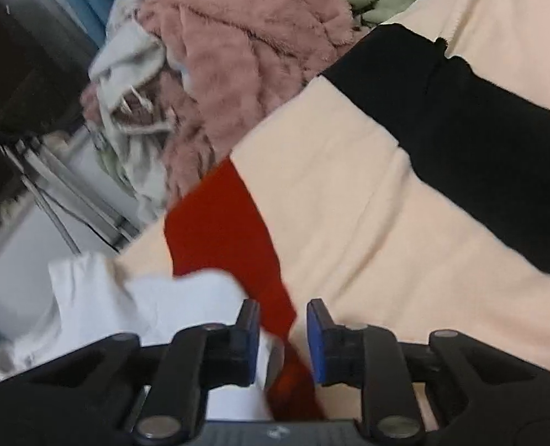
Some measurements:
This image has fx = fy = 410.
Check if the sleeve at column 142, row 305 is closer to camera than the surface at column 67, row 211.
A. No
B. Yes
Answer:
B
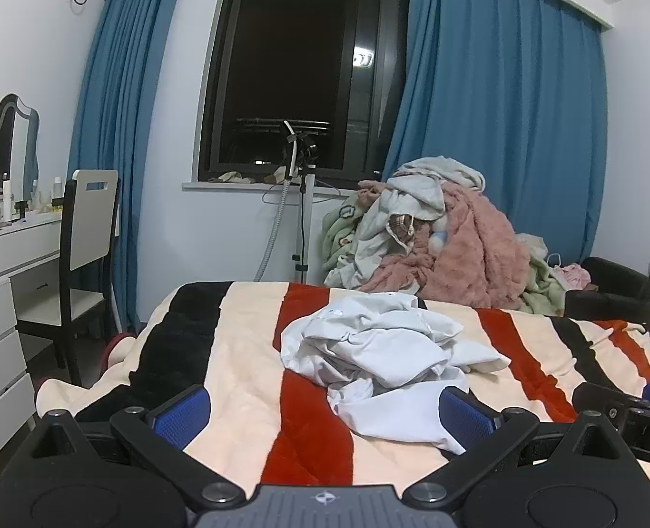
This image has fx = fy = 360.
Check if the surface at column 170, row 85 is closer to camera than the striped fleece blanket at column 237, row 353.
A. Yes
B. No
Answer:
B
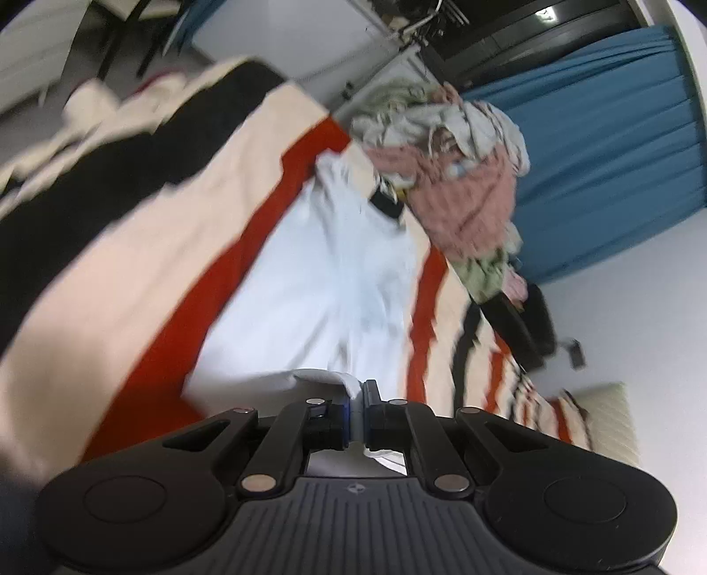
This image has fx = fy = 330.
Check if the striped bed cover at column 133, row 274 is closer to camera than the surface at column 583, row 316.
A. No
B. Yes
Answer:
B
